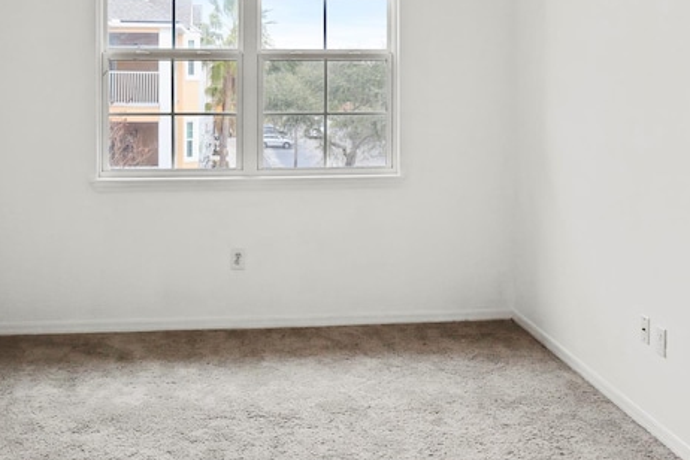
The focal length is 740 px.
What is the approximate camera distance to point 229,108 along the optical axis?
13.3 feet

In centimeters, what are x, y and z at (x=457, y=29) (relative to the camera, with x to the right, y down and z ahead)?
(63, -112, 411)

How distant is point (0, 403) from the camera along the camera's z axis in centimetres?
293

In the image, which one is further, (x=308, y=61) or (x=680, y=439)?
(x=308, y=61)

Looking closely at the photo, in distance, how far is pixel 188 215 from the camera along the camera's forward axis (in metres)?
4.01

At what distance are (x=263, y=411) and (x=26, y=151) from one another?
1.99 meters

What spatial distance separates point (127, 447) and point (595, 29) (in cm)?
251

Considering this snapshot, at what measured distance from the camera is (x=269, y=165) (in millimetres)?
4114

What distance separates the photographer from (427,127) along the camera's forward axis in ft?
13.6

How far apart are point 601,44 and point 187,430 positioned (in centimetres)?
228

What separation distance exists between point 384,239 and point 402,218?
0.51 ft

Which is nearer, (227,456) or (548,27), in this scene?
(227,456)

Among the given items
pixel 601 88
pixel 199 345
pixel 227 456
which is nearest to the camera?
pixel 227 456

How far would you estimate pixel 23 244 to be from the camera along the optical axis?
3.87 metres

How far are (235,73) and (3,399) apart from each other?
6.67ft

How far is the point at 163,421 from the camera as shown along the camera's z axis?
281cm

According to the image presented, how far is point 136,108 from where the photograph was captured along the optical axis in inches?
156

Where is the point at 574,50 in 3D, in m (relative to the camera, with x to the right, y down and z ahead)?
(1.04, -0.82, 3.38)

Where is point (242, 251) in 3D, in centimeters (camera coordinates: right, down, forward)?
(-57, 12, 407)

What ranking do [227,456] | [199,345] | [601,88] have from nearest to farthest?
[227,456] < [601,88] < [199,345]

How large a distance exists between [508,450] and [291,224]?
1.90 metres

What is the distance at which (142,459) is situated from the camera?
2.48 meters
